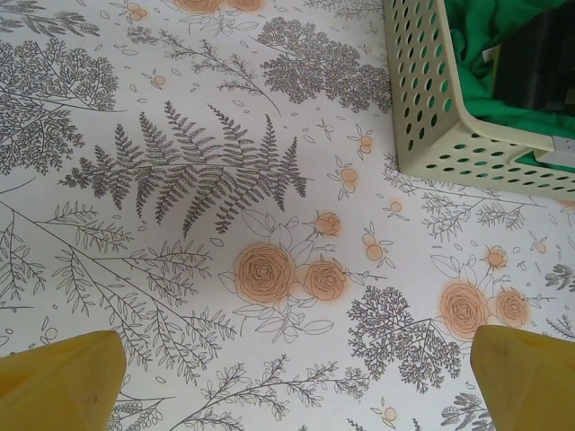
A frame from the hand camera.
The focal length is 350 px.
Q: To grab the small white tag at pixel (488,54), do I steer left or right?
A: right
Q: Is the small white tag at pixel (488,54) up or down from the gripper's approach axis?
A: up
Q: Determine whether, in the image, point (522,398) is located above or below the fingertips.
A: below
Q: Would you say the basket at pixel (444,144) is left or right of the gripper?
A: right
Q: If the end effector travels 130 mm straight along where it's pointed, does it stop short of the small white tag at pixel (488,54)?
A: yes
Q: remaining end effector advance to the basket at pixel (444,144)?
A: approx. 15.2 cm
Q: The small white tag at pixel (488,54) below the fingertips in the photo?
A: no
